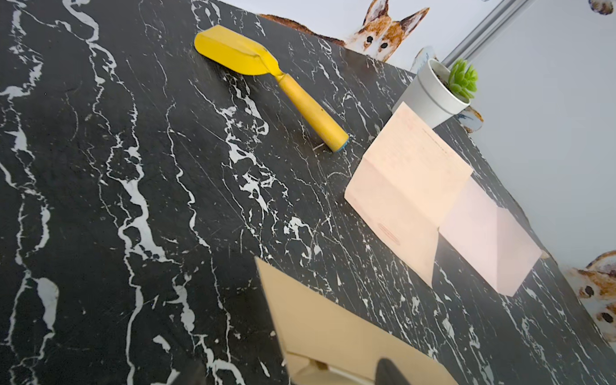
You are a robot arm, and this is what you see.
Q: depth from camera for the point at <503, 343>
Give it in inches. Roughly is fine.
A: The estimated depth of the point at <503, 343> from the camera is 14 in.
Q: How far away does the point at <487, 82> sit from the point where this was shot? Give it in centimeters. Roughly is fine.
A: The point at <487, 82> is at a depth of 71 cm.
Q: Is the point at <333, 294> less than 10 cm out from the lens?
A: No.
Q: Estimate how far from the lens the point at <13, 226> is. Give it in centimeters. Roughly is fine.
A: From the viewpoint of this photo, the point at <13, 226> is 16 cm away.
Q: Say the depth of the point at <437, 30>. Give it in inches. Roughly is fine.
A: Measured from the camera, the point at <437, 30> is 26 in away.
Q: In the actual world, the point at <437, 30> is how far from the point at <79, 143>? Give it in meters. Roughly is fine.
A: The point at <437, 30> and the point at <79, 143> are 0.70 m apart.
